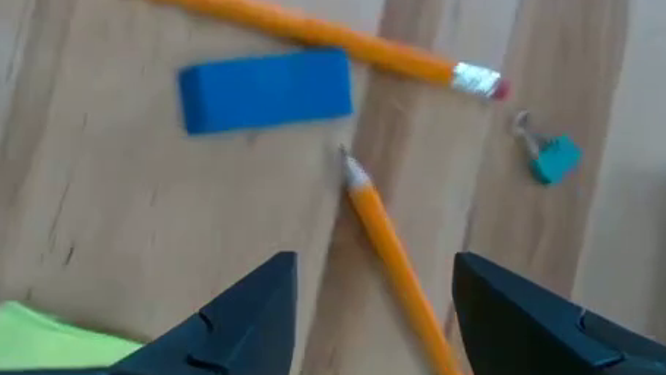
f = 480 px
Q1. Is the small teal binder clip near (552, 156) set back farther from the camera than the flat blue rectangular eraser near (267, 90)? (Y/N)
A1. Y

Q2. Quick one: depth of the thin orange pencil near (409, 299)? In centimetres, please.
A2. 14.9

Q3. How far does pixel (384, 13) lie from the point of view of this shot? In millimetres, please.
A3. 149

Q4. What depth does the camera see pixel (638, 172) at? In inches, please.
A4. 6.5

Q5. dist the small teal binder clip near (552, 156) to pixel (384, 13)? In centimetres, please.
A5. 7.3

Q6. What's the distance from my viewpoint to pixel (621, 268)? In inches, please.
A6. 6.5

